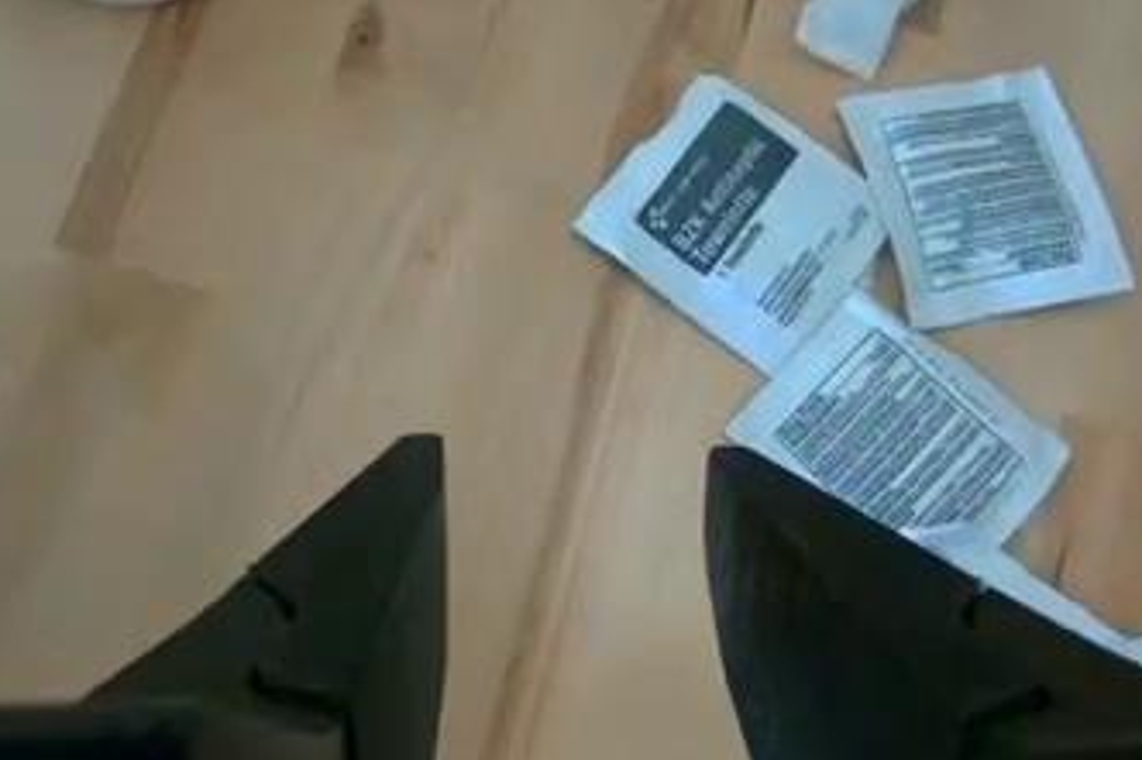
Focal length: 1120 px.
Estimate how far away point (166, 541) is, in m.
0.224
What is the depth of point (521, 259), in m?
0.243
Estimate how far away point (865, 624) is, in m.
0.071
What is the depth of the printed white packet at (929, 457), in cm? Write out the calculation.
True size ≈ 5.8 cm
Edge pixels: (790, 361), (1022, 522)
Apparent size = sqrt((1022 - 790)^2 + (522 - 361)^2) = 282 px
Distance from the camera = focal length * true size / apparent size = 1120 * 5.8 / 282 = 23.0 cm
